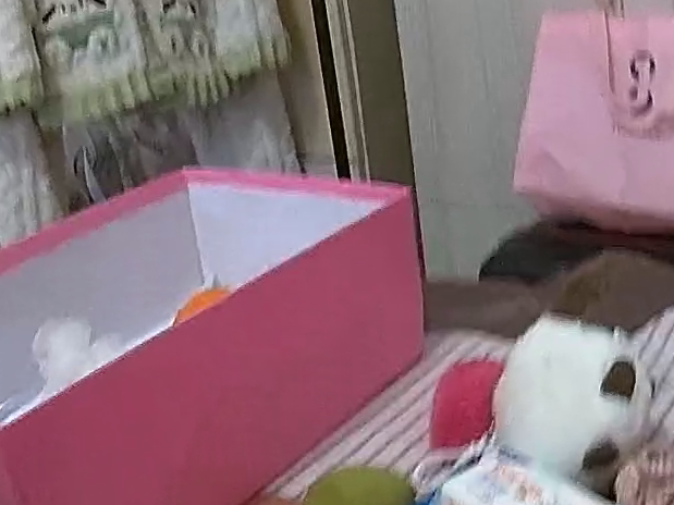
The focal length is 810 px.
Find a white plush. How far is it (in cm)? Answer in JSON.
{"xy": [559, 408], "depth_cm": 34.3}
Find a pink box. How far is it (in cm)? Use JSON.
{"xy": [184, 428], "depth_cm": 35.9}
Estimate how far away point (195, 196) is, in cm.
58.3
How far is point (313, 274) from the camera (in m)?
0.410
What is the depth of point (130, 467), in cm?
33.8
